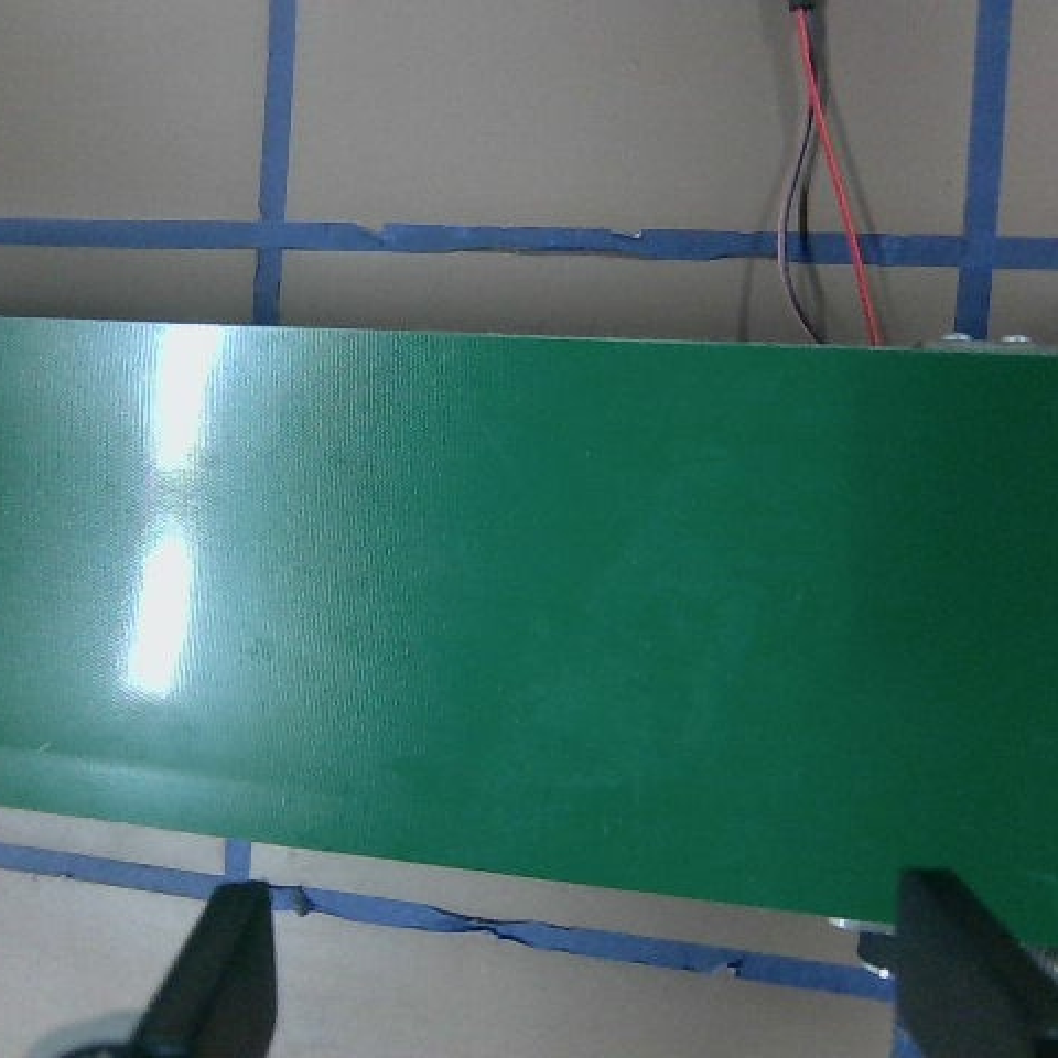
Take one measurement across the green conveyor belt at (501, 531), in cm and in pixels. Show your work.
Physical size ≈ 14.7 cm
Edge pixels: (490, 868), (508, 337)
Size in pixels = √((508 - 490)² + (868 - 337)²) = 531 px
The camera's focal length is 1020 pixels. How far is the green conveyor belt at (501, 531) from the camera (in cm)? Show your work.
Depth = focal length · physical size / size in pixels = 1020 · 14.7 / 531 = 28.2 cm
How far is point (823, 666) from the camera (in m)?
0.268
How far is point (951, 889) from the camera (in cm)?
13.7
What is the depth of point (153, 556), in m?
0.301
